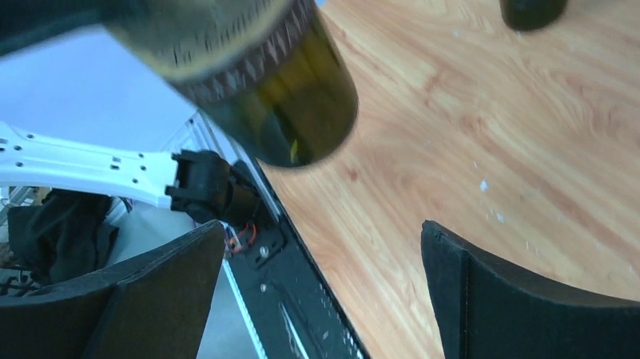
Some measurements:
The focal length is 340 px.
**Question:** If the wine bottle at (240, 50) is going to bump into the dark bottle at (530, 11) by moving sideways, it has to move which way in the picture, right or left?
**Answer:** right

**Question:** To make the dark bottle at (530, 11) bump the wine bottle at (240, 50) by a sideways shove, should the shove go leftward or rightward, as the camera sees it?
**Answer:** leftward

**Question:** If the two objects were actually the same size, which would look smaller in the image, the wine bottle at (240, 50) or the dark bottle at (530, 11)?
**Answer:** the dark bottle

